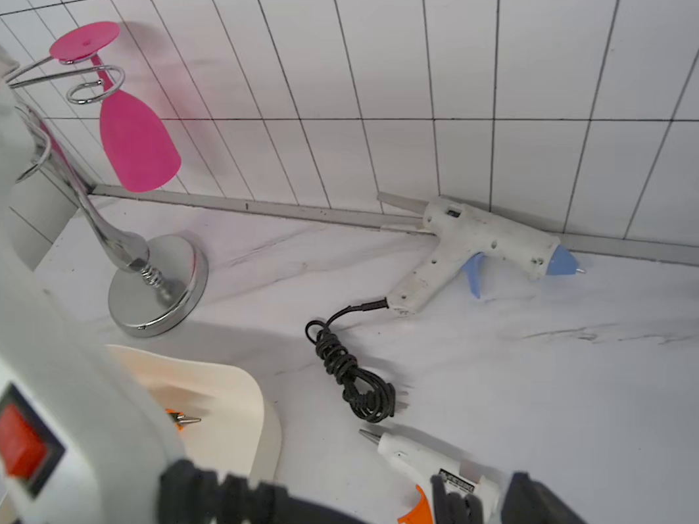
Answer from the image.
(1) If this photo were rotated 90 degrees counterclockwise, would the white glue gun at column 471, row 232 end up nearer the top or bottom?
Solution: top
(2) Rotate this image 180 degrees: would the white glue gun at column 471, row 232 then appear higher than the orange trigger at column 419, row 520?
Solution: no
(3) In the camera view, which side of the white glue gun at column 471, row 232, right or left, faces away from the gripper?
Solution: right
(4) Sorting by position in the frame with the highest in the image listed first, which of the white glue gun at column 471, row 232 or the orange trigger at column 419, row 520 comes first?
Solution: the white glue gun
